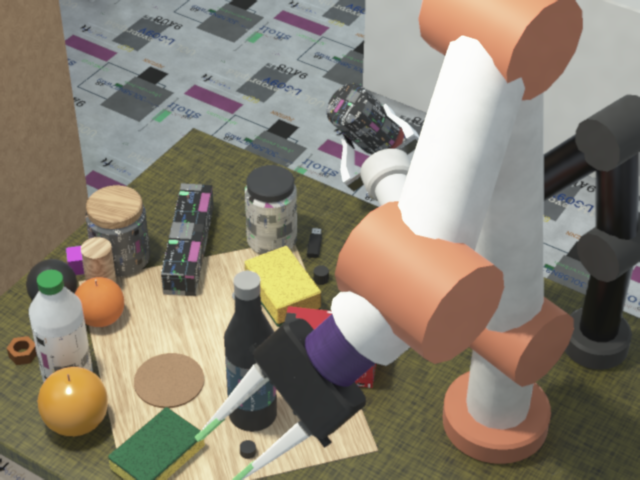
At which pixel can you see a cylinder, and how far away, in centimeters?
(98,259), 175.3 centimeters

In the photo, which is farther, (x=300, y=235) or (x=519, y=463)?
(x=300, y=235)

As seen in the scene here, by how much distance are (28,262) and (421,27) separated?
4.126 ft

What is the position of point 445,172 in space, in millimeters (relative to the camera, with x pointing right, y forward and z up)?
(105, 1131, 57)

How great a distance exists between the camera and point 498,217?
4.385 feet

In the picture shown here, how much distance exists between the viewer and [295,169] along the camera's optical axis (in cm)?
301.4

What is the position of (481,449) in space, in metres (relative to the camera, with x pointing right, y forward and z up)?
(0.191, 1.596, -0.248)

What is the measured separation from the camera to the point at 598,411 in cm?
167.1

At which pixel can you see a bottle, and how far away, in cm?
(241, 360), 155.4 cm

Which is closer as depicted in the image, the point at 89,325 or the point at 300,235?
the point at 89,325

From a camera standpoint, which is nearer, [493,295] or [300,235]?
[493,295]

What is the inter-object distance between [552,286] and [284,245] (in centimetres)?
36.9

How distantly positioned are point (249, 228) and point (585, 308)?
46.7 centimetres

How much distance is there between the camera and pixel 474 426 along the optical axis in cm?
160.8

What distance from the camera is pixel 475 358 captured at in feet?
5.11

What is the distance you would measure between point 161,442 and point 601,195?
1.942 ft

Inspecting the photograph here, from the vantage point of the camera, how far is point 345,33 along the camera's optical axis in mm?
3399

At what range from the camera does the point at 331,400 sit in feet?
3.85

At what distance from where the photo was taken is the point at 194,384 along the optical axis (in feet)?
5.55
